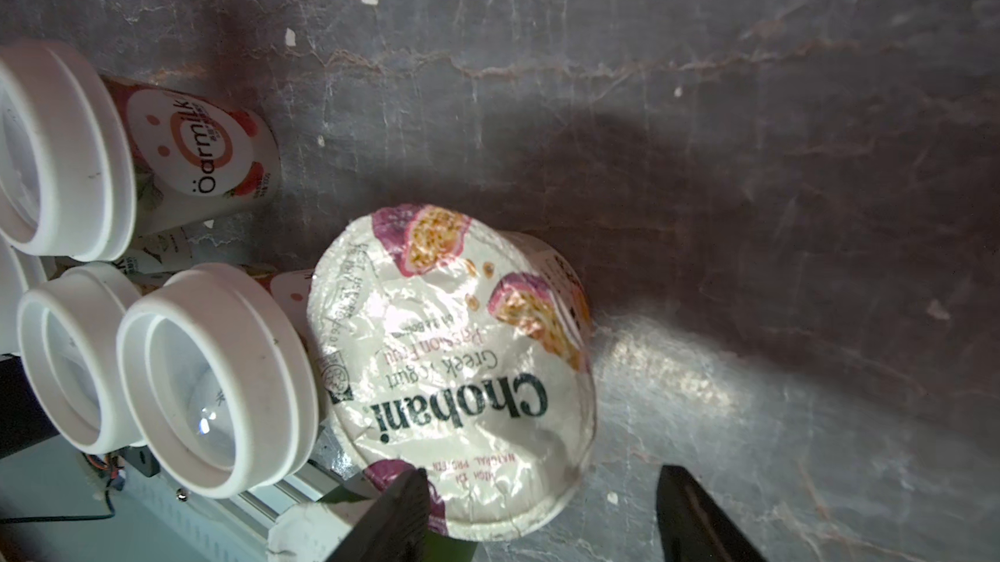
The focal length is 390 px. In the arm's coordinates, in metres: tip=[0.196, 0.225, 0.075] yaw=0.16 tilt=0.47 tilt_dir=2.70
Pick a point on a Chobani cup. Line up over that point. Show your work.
Chobani cup: at (449, 315)
Going straight down, the gripper lands at: (554, 466)
Offset right in the picture ≈ -0.031 m
Offset up in the picture ≈ 0.035 m
Picture right, in the arm's axes = (cos(yaw), sin(yaw)) = (cos(0.16), sin(0.16)) = (0.987, 0.159)
Picture up, in the arm's axes = (-sin(yaw), cos(yaw)) = (-0.159, 0.987)
Move = offset right × picture right + offset up × picture up = -0.031 × (0.987, 0.159) + 0.035 × (-0.159, 0.987) = (-0.036, 0.030) m
Target = tip + move = (0.196, 0.225) + (-0.036, 0.030) = (0.160, 0.255) m
Distance to move = √((-0.036)² + 0.030²) = 0.047 m
Lined up to begin with (within 0.02 m)? 0.047 ≥ 0.02, so no
